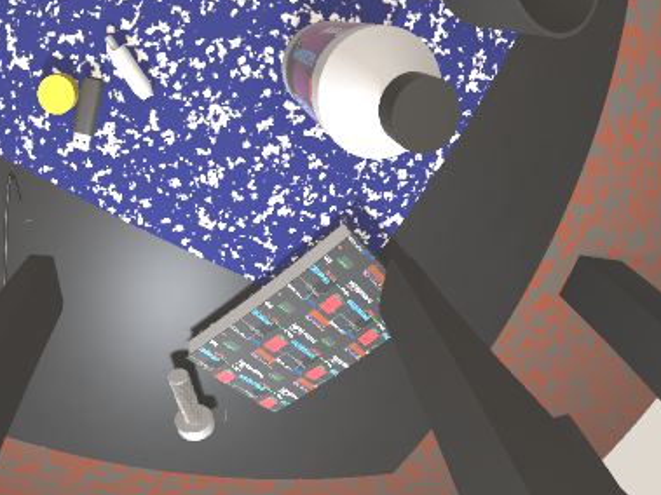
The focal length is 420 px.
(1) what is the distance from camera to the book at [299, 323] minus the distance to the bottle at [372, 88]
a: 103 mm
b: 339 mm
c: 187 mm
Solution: c: 187 mm
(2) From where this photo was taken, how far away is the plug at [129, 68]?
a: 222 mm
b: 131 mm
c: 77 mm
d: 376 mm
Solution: a: 222 mm
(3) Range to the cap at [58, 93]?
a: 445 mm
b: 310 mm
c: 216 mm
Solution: c: 216 mm
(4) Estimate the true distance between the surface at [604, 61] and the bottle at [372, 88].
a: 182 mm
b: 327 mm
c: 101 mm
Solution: b: 327 mm
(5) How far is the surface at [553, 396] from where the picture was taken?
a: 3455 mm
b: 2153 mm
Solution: b: 2153 mm
